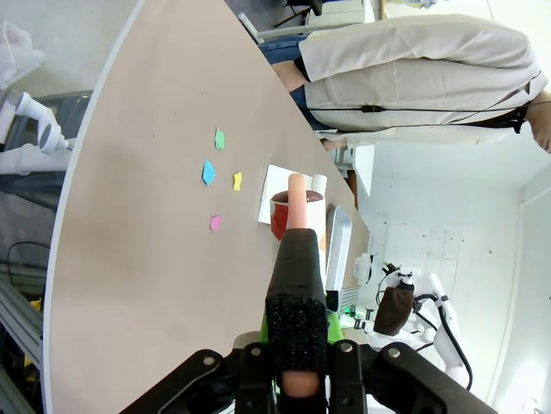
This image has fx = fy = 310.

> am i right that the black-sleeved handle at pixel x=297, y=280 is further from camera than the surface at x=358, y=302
No.
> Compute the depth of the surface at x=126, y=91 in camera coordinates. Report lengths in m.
0.26 m.
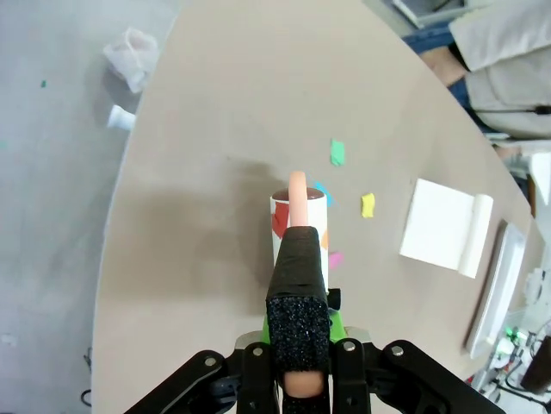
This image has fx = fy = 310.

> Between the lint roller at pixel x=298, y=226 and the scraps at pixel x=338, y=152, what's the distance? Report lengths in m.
0.15 m.
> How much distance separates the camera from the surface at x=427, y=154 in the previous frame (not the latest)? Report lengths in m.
3.17 m.
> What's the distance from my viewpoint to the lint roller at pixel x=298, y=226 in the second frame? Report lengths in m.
0.17 m.
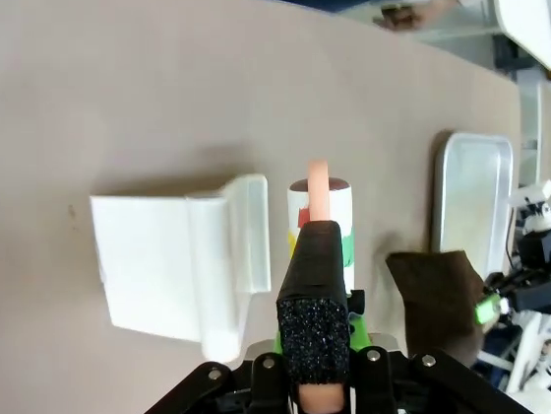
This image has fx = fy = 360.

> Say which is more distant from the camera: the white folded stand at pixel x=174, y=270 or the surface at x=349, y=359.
The white folded stand at pixel x=174, y=270.
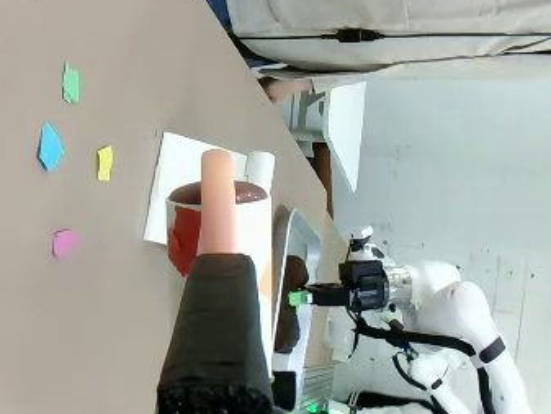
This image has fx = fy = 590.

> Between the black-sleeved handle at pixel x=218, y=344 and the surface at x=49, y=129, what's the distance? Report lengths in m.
0.30 m.
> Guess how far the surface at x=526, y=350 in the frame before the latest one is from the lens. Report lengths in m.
1.55 m.
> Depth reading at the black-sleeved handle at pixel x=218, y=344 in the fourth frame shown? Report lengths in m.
0.11 m.
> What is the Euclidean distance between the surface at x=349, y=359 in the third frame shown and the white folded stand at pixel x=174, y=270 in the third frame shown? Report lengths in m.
0.16 m.
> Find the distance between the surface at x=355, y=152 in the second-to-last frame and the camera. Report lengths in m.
0.38 m.
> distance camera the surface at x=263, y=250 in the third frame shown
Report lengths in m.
0.30 m.
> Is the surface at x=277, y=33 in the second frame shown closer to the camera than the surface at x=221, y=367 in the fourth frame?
No.
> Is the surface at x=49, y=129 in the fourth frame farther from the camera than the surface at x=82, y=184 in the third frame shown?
Yes.
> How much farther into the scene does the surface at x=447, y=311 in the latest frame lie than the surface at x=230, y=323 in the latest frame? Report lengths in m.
0.85 m.
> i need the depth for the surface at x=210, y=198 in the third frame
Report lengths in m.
0.20 m.
